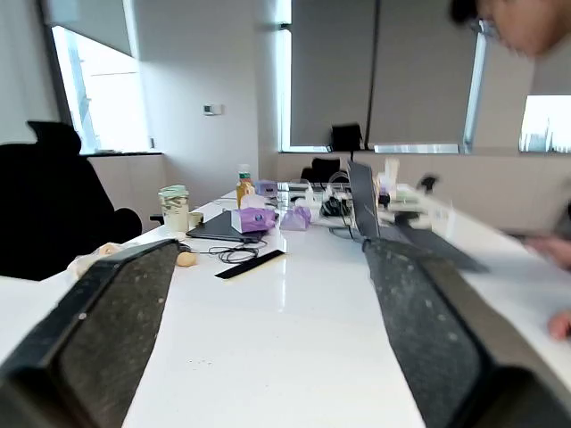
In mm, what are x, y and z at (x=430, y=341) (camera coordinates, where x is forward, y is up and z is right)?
(63, -26, 35)

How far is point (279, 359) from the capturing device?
1.111 ft

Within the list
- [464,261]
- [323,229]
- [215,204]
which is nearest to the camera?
[464,261]

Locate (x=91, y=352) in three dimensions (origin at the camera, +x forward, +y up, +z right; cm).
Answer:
(5.8, -2.6, -4.0)

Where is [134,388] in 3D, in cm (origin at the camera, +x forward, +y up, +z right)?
(7.2, -4.2, -3.8)

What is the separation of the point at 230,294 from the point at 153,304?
0.412m

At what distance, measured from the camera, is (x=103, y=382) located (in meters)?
0.061

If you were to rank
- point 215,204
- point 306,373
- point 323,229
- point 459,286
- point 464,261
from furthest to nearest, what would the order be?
point 215,204
point 323,229
point 464,261
point 306,373
point 459,286

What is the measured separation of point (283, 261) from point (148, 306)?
55.2 centimetres

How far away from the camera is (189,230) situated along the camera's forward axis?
802 mm

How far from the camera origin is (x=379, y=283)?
0.086 meters

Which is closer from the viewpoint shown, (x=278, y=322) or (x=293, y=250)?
(x=278, y=322)

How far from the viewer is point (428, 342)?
0.064 m

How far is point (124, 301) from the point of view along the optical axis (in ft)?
0.224

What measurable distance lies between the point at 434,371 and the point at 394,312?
0.018 m

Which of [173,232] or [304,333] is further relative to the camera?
[173,232]

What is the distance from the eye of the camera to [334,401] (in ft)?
0.941

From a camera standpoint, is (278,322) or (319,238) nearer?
(278,322)

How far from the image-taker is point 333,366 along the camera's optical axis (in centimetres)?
33.0

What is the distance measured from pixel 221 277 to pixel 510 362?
52.3 cm

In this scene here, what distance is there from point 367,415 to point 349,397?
0.023m

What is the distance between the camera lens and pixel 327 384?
1.003 feet

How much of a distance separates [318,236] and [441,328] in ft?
2.475
